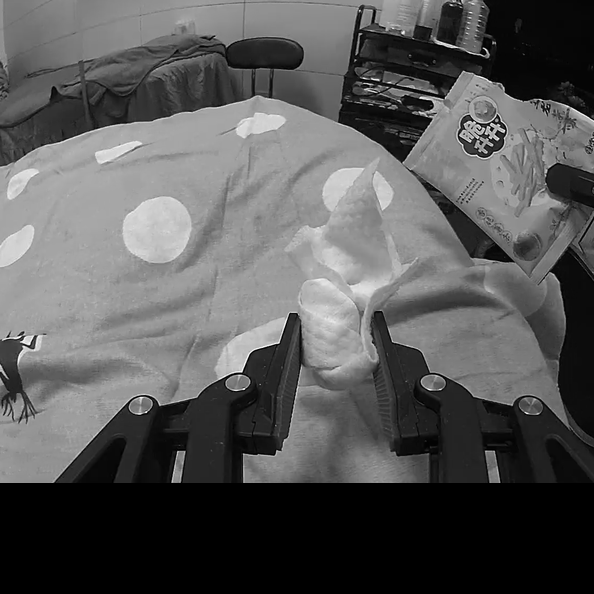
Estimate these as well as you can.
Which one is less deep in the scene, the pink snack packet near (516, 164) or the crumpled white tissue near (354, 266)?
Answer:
The crumpled white tissue, I think.
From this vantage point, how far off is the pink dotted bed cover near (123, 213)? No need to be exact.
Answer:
Estimated at 29 cm.
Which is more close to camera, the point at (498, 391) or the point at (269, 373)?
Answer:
Should be the point at (269, 373).
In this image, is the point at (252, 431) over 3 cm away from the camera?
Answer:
yes
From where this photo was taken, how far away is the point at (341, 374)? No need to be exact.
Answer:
Roughly 10 cm from the viewpoint.
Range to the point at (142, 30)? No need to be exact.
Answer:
Depth: 124 cm.
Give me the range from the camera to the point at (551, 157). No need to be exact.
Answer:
Roughly 14 cm from the viewpoint.
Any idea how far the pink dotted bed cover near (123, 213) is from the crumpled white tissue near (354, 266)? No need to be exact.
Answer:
That's roughly 26 cm.
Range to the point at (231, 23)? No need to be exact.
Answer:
Estimated at 115 cm.
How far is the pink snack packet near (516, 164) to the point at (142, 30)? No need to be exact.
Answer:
Around 174 cm.
